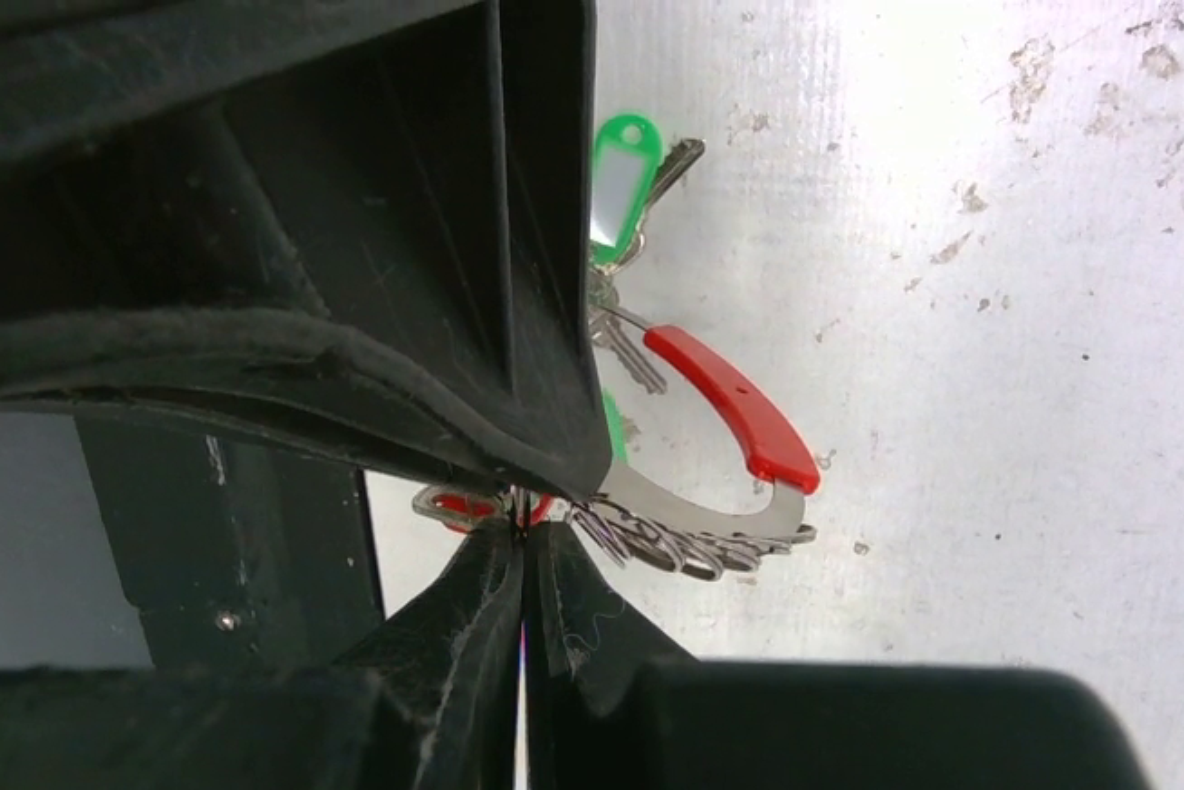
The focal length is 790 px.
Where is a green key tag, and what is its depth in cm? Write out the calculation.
Position in the image: (625, 153)
Opposite edges: (619, 258), (630, 115)
Size in pixels = √((630 − 619)² + (258 − 115)²) = 143 px
Real size ≈ 4.5 cm
Depth = focal length × real size ÷ size in pixels = 790 × 4.5 ÷ 143 = 24.9 cm
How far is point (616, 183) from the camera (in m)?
0.256
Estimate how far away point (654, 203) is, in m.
0.259
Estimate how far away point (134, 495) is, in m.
0.357
